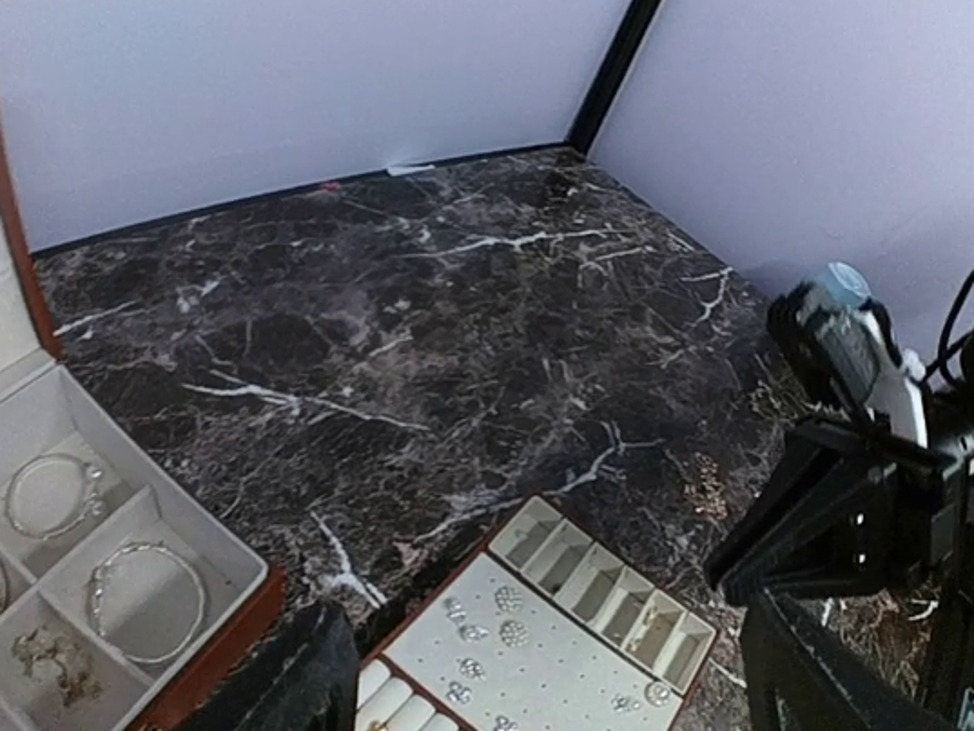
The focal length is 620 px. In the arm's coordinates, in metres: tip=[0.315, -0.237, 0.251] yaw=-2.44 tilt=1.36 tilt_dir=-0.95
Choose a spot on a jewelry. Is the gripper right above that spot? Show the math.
Jewelry: pixel (91, 506)
Where the gripper would land: below the picture
Gap right in the picture ≈ -0.179 m
Gap up in the picture ≈ 0.106 m
Picture right, in the arm's axes = (cos(yaw), sin(yaw)) = (cos(-2.44), sin(-2.44)) = (-0.764, -0.645)
Picture up, in the arm's axes = (-sin(yaw), cos(yaw)) = (0.645, -0.764)
Move = gap right × picture right + gap up × picture up = -0.179 × (-0.764, -0.645) + 0.106 × (0.645, -0.764) = (0.205, 0.034) m
Goal = tip + move = (0.315, -0.237) + (0.205, 0.034) = (0.520, -0.203) m
Distance to move = √(0.205² + 0.034²) = 0.208 m
Lined up (within 0.02 m)? 0.208 ≥ 0.02, so no
